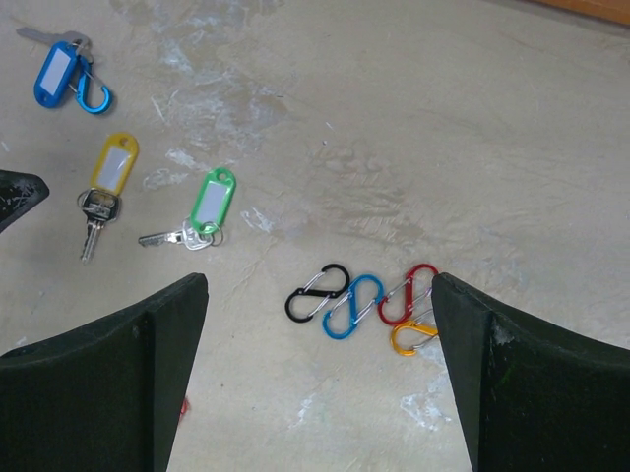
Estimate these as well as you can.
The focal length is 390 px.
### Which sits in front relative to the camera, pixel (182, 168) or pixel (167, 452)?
pixel (167, 452)

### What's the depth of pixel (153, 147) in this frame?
27.5 cm

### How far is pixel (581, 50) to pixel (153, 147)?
31.5 cm

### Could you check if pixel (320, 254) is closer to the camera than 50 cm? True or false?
true

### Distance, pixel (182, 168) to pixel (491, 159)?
22.0 cm

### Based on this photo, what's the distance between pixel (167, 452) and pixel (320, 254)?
17.4 cm

